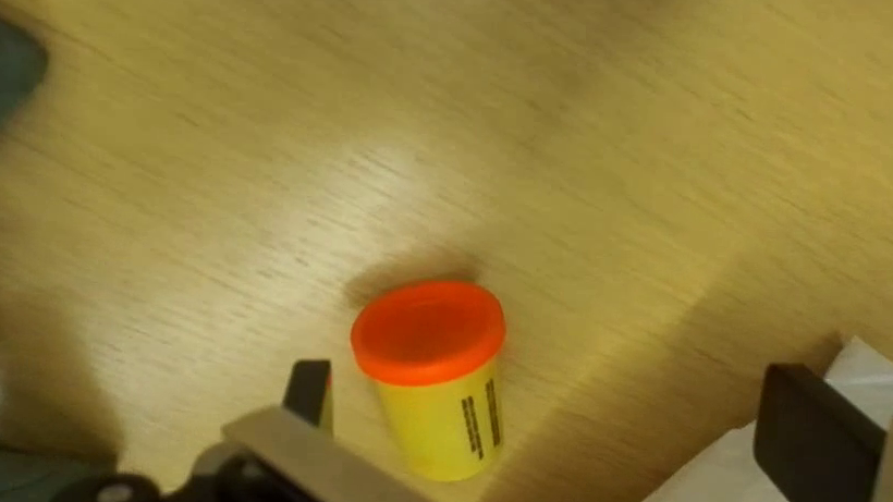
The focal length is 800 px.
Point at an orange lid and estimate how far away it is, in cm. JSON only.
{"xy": [430, 330], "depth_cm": 25.9}
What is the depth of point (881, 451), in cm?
12.1
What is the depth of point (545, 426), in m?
0.31
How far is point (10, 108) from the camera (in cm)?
23.5
